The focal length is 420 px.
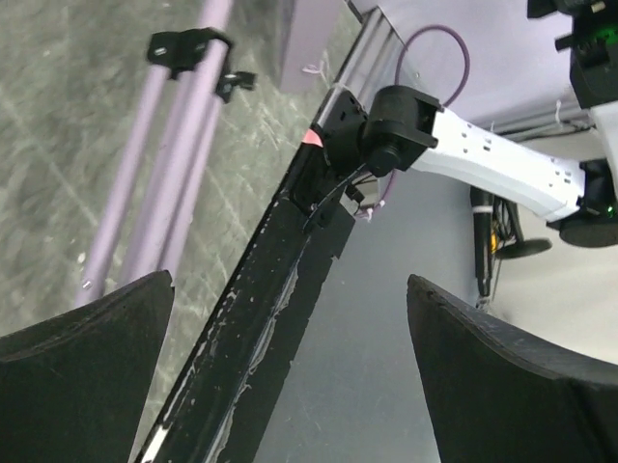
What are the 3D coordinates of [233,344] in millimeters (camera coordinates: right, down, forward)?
(-79, 119, 436)

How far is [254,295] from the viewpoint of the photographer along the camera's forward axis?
0.46 m

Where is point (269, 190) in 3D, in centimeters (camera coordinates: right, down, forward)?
(-4.6, -4.8, 48.9)

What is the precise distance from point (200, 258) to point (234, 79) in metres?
0.20

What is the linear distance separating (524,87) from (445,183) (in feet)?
0.67

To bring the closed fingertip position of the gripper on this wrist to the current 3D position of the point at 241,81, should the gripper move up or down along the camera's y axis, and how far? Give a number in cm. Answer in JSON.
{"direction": "up", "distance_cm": 12.2}

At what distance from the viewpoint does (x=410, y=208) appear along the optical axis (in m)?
0.69

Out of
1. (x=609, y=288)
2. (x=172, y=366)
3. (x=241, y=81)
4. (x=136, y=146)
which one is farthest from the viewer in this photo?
(x=609, y=288)

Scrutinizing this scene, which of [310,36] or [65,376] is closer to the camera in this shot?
[65,376]

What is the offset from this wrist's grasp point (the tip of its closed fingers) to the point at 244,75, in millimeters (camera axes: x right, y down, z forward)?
(-37, -126, 139)

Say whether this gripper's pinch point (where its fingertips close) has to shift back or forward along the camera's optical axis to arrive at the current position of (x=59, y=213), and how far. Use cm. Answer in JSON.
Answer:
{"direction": "forward", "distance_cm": 18.6}

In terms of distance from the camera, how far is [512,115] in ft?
2.44

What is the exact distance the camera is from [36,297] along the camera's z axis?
1.047 feet

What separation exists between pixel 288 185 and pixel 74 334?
16.83 inches

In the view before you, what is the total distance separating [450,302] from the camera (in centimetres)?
11.2

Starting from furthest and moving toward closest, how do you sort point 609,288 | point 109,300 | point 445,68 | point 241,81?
point 609,288
point 445,68
point 241,81
point 109,300

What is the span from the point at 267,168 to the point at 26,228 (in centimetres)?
25.3

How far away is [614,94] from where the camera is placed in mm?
311

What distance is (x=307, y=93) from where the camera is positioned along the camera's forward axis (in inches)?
21.52

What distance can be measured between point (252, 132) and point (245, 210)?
92 millimetres

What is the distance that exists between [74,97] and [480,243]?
0.73 meters

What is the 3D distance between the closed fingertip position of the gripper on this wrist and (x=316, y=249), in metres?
0.38

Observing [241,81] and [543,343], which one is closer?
[543,343]

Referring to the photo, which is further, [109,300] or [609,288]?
[609,288]

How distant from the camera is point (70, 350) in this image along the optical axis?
0.280ft

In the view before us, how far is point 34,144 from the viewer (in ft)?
1.08

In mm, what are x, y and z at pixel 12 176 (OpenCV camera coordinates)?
(-229, -43, 316)
